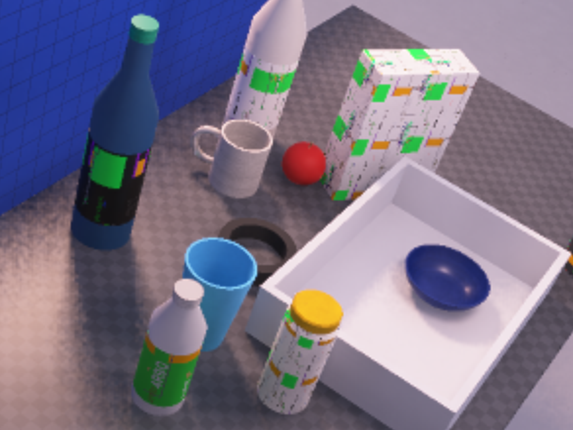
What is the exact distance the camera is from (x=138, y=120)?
1254 millimetres

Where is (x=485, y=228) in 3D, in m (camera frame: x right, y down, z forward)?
(0.270, 0.019, 1.535)

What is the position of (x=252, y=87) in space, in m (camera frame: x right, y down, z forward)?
(-0.047, -0.174, 1.537)

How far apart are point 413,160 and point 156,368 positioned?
1.901ft

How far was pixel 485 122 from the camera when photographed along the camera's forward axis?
6.039 ft

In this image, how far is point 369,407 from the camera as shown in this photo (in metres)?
1.276

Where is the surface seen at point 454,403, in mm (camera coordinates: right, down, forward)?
(183, 206, 1223)

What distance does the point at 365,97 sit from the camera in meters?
1.476

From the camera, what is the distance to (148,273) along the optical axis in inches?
53.41

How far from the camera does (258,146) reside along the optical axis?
1.533m

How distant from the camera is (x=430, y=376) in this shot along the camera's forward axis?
4.434 feet

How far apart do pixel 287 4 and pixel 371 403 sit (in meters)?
0.537

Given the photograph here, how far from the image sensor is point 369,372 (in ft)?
4.107

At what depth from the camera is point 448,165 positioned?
1.715 meters
